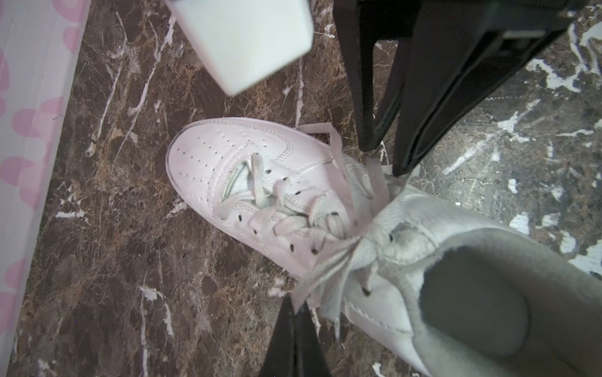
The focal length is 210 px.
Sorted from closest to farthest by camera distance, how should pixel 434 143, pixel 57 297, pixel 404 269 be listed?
pixel 404 269
pixel 434 143
pixel 57 297

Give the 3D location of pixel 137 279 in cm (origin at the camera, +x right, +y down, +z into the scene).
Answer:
(-16.0, 8.7, 21.7)

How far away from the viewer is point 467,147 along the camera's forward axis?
7.07 inches

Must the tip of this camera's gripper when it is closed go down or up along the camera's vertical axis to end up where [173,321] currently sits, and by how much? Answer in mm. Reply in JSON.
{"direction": "down", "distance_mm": 70}

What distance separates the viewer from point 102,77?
0.249 m

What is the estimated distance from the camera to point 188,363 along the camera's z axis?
0.200 meters

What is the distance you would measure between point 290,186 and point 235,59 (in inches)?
3.21

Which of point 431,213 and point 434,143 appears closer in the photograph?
point 431,213

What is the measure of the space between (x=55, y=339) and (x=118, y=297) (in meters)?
0.088

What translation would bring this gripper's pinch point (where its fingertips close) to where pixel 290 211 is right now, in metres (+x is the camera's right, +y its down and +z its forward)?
(-0.001, -0.039, 0.022)

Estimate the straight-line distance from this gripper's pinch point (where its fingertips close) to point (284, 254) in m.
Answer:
0.027

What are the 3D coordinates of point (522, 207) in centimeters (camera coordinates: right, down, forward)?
(18.5, 1.4, 16.9)

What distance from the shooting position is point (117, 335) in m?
0.214

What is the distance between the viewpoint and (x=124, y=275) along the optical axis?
22.0cm

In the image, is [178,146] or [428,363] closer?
[428,363]

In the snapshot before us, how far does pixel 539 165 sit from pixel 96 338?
1.432ft

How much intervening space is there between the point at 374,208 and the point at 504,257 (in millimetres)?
59

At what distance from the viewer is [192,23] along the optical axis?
0.043m

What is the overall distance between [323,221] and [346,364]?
14.8cm

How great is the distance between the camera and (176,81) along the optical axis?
0.232 m

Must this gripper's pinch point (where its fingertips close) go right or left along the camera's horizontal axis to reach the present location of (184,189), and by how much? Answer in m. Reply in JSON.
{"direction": "left", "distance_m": 0.079}

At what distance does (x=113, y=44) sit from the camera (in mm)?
251

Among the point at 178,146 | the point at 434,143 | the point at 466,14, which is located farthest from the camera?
the point at 178,146

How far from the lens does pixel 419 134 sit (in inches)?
4.07

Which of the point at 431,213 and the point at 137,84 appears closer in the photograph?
the point at 431,213

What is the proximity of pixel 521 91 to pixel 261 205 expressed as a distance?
23.4cm

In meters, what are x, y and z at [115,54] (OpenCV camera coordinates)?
(-0.209, -0.148, 0.249)
